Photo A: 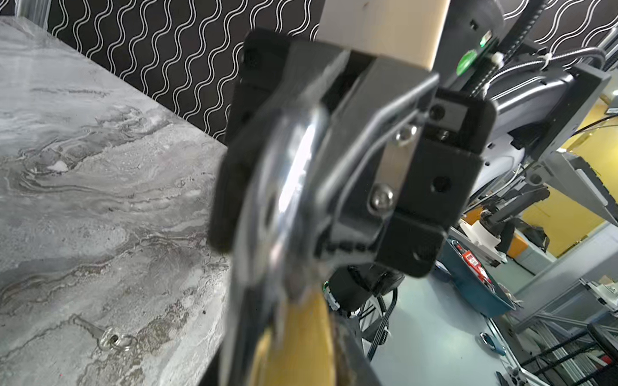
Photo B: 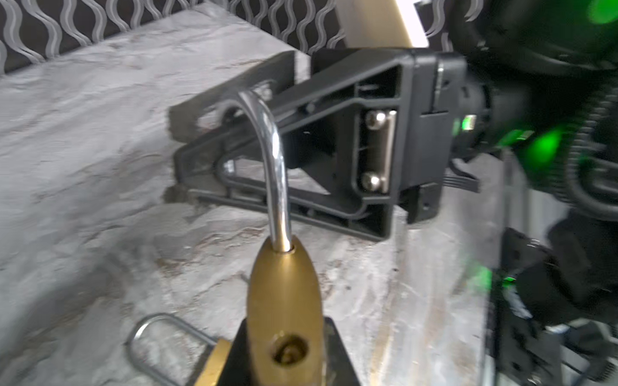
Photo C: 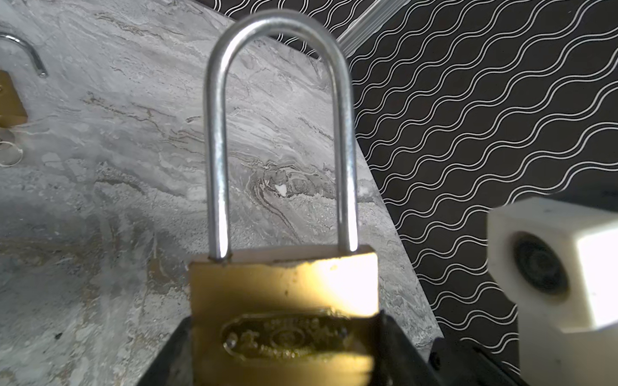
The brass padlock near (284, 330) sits 3.4 inches from the camera.
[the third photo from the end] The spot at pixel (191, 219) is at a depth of 16.9 inches.
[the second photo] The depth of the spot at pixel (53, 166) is 13.0 inches.
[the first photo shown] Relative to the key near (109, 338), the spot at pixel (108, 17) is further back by 12.2 inches.
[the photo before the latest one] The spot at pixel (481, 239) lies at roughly 17.2 inches from the camera.
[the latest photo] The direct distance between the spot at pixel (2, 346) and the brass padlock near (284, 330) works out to 7.8 inches.
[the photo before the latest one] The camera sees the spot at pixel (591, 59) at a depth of 5.4 inches.
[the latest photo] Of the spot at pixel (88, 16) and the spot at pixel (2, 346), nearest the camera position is the spot at pixel (2, 346).
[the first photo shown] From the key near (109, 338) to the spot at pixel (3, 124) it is 12.0 inches.
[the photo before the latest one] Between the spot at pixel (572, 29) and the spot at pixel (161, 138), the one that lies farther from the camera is the spot at pixel (161, 138).
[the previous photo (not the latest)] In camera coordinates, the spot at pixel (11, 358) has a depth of 9.2 inches.
